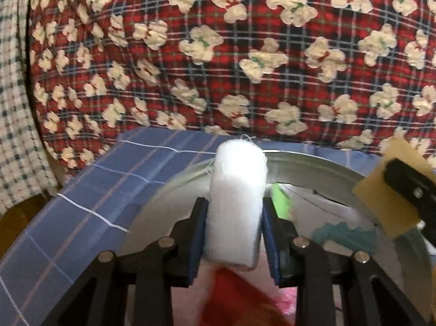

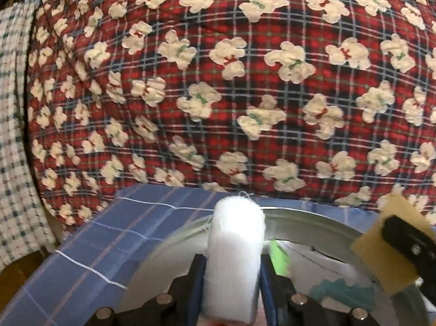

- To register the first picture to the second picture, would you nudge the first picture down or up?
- Down
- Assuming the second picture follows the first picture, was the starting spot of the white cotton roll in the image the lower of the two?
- No
